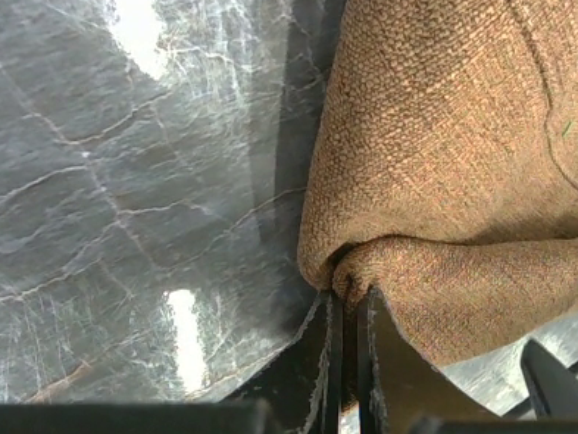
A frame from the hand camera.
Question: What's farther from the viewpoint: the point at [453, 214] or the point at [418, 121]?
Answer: The point at [453, 214].

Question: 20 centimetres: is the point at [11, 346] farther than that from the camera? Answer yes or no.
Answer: No.

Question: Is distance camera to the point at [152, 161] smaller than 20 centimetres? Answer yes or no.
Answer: Yes.

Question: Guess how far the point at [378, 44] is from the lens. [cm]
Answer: 11.4 centimetres.

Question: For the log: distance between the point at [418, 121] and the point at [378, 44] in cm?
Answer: 2.2 centimetres.

